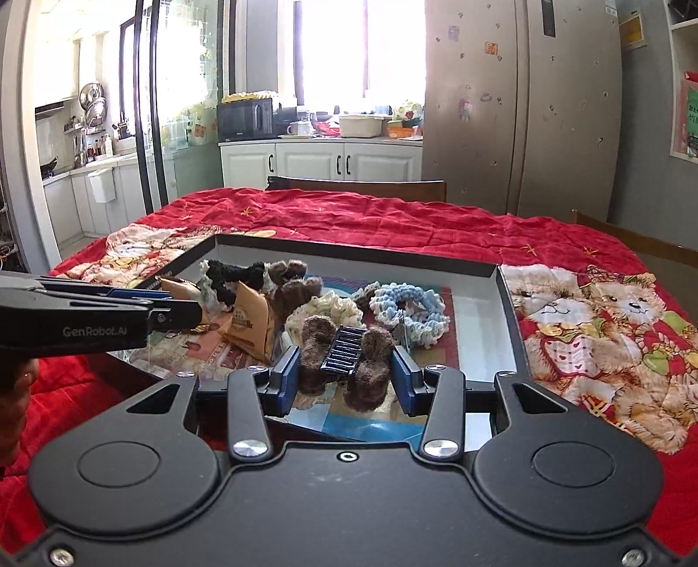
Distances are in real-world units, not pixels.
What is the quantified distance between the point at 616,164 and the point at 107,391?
169.6 cm

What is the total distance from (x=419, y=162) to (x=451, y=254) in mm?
1405

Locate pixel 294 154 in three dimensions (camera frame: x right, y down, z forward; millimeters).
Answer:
(-317, -725, 1844)

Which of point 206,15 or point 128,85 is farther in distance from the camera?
point 128,85

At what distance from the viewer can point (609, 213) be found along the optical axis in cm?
114.1

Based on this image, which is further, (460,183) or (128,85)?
(128,85)

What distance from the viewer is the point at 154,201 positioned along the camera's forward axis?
67.14 inches

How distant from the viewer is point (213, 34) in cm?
173.7

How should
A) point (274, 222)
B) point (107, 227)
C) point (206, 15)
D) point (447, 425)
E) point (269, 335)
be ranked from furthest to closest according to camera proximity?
point (107, 227), point (206, 15), point (274, 222), point (269, 335), point (447, 425)

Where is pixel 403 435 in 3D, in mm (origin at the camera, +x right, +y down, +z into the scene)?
(33, 93, 170)

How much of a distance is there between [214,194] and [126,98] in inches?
134.81

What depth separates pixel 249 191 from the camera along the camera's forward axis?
64.9cm

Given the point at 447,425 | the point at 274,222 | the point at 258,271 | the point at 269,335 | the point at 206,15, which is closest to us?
the point at 447,425

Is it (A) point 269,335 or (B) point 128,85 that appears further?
(B) point 128,85

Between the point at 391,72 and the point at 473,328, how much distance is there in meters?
2.137

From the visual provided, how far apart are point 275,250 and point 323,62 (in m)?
2.212

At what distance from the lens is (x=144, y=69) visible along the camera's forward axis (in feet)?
4.280

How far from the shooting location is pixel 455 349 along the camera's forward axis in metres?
0.235

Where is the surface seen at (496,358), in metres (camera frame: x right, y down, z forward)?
(0.111, 0.062, 0.219)

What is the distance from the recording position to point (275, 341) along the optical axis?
0.228 metres

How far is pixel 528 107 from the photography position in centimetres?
105.3

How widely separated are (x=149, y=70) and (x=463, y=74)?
1655 mm

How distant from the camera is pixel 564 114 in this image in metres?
1.004
